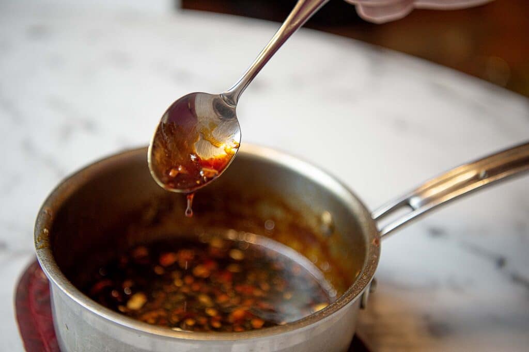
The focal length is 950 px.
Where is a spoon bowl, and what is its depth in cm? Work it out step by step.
Position in the image: (194, 142)
Opposite edges: (162, 186), (223, 99)
Apparent size = sqrt((223 - 162)^2 + (186 - 99)^2) = 106 px
True size ≈ 5.1 cm
Distance from the camera = focal length * true size / apparent size = 950 * 5.1 / 106 = 45.7 cm
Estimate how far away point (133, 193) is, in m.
0.511
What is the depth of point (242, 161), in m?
0.509
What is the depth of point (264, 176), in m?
0.512
